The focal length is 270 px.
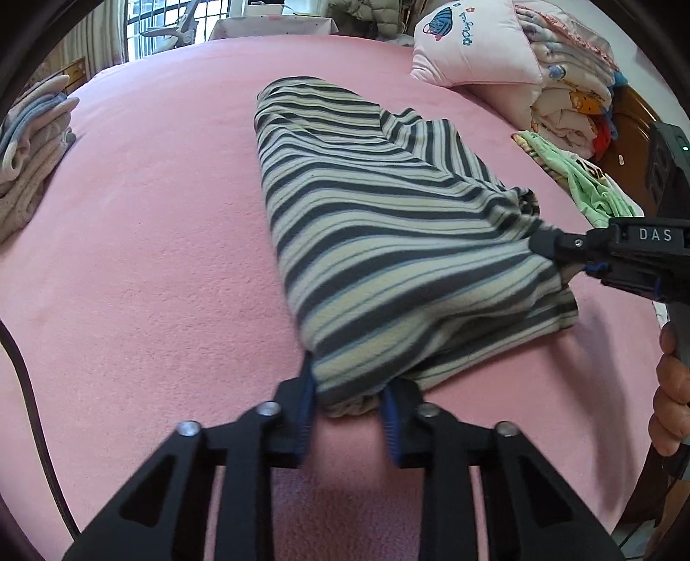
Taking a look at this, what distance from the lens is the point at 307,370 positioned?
101 mm

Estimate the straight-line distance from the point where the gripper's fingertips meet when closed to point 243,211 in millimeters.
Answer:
104

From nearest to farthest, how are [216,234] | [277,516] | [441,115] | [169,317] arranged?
1. [277,516]
2. [169,317]
3. [216,234]
4. [441,115]

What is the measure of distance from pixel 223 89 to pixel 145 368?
1.272ft

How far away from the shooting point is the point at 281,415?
0.249 ft

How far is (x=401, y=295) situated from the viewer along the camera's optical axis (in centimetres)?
9.8

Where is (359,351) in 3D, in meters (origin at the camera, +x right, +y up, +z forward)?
(0.006, -0.021, 0.095)

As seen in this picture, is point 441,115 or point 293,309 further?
point 441,115

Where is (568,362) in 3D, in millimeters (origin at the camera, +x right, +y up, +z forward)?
(171, -53, 144)

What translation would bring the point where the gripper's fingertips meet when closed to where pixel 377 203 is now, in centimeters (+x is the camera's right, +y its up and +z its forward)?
(1.8, 8.3, 0.6)

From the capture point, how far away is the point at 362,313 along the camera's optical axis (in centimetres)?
9.7

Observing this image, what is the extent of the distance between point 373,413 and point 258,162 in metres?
0.185

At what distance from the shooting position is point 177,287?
0.111 meters

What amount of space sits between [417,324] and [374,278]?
24mm

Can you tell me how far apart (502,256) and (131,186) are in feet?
0.842

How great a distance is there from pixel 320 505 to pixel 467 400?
86mm

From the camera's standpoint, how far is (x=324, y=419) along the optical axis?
0.333ft

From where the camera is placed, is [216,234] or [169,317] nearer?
[169,317]

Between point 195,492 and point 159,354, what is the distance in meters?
0.069

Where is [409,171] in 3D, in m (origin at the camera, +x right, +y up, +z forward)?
(0.048, 0.089, 0.177)

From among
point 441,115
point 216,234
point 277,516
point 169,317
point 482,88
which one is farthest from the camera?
point 482,88

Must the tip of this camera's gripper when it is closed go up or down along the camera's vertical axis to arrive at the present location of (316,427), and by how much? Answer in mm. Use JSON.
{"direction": "down", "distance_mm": 20}

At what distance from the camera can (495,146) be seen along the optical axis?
0.359 meters

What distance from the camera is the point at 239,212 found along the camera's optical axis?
0.478 ft

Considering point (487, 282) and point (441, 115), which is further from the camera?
point (441, 115)

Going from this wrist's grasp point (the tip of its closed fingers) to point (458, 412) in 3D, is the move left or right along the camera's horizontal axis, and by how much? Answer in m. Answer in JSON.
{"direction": "right", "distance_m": 0.057}

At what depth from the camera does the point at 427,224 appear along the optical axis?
0.461ft
